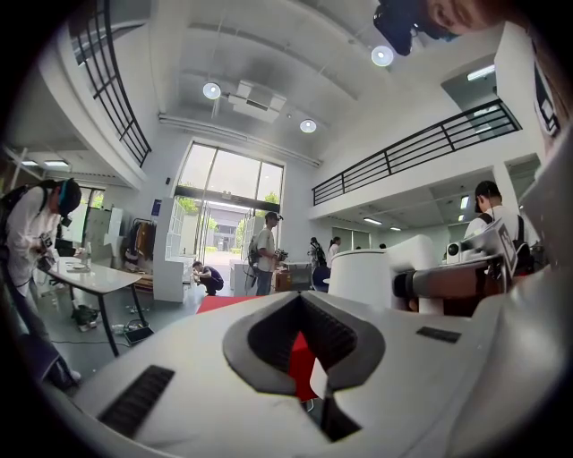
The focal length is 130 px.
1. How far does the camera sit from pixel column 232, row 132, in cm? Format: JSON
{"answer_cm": 356.0}
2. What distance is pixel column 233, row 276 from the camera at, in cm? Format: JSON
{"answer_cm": 297.4}
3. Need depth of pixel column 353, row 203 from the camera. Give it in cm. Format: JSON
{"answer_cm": 372.2}
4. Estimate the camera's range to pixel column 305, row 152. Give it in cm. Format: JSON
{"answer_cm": 511.7}
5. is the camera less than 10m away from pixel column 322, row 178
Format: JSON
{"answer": true}
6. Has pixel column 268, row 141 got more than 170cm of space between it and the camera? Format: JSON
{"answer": true}
